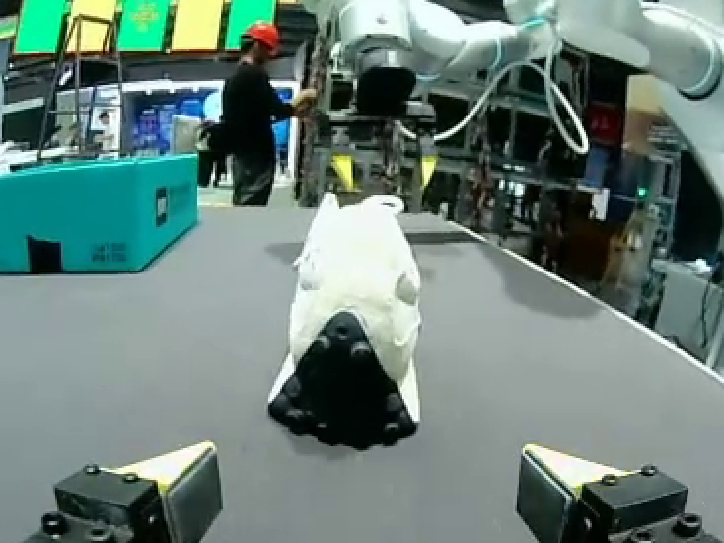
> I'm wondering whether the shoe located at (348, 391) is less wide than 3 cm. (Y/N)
N
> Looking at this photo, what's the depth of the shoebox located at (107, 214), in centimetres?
42.9 cm
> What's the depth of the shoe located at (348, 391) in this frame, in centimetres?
22.0 cm
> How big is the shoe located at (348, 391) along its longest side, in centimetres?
13.3 cm
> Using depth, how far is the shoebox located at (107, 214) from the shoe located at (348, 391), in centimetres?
42.1 cm
